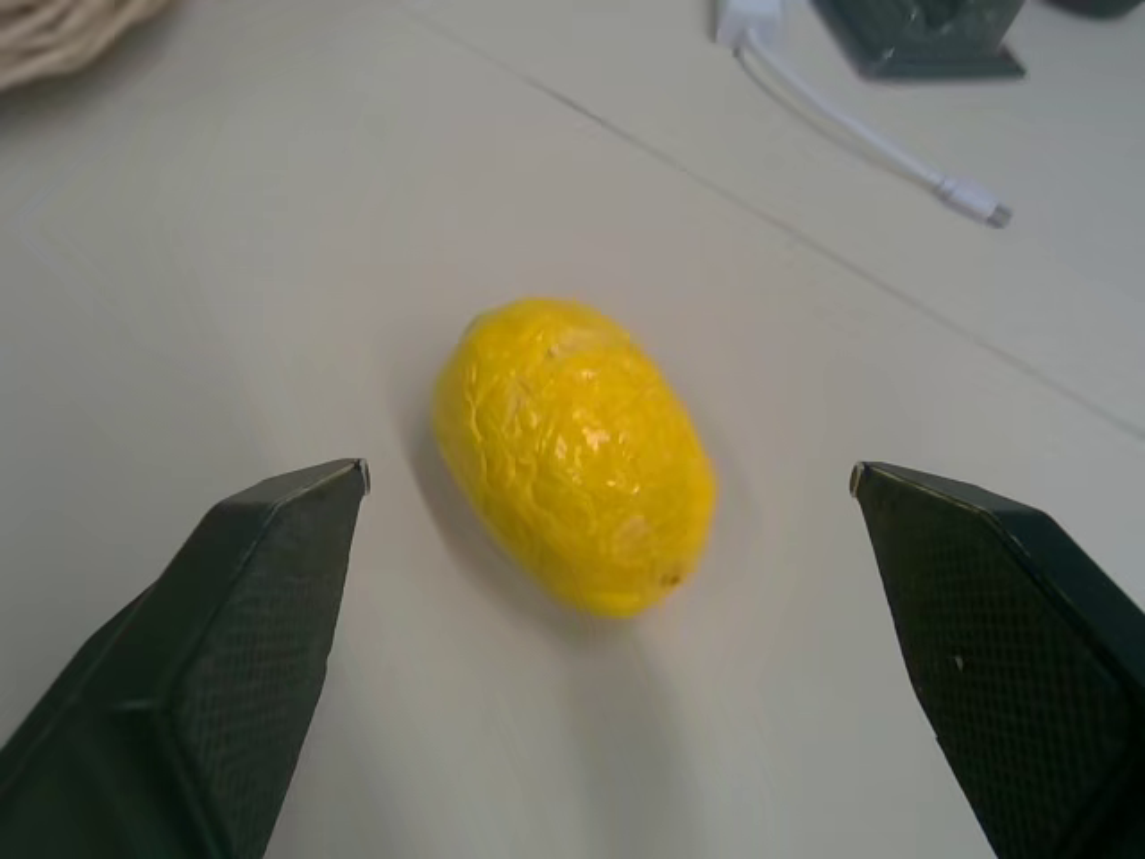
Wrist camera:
**Question:** wondering how long the lemon is
Options: 19.7 centimetres | 7.2 centimetres | 11.9 centimetres
**Answer:** 7.2 centimetres

